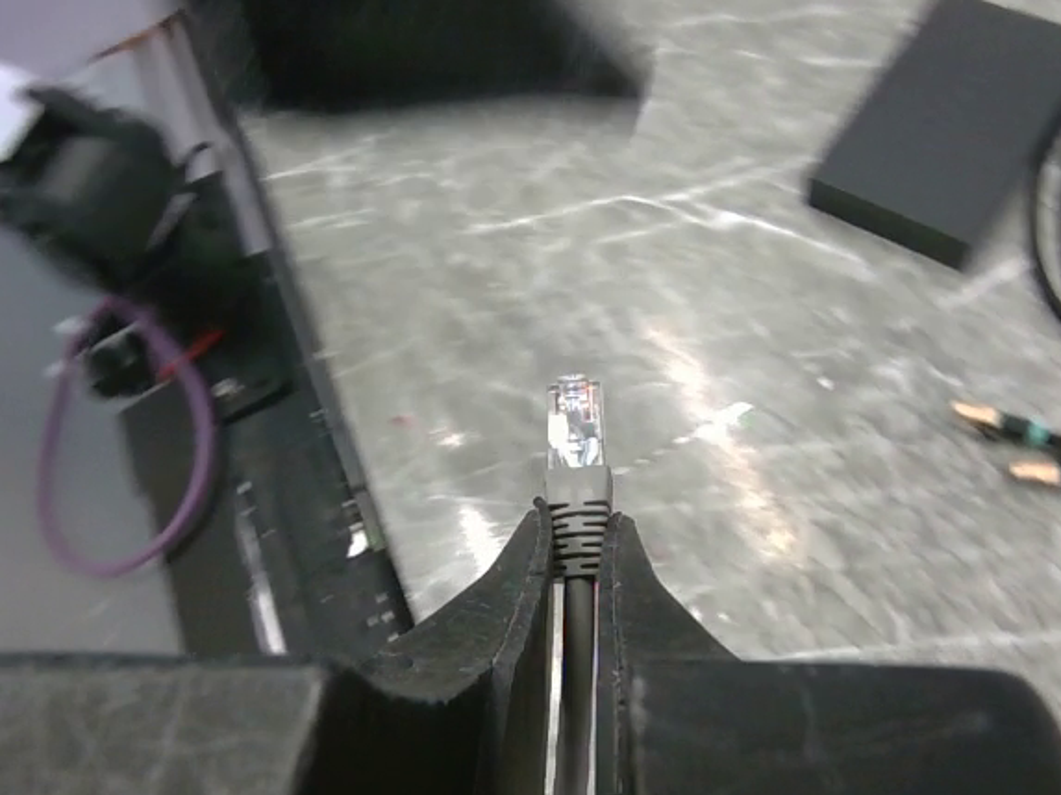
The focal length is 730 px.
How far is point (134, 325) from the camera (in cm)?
48.7
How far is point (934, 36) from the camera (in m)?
0.429
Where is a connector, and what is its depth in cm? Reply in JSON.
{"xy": [578, 486], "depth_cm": 14.6}
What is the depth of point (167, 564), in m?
0.428
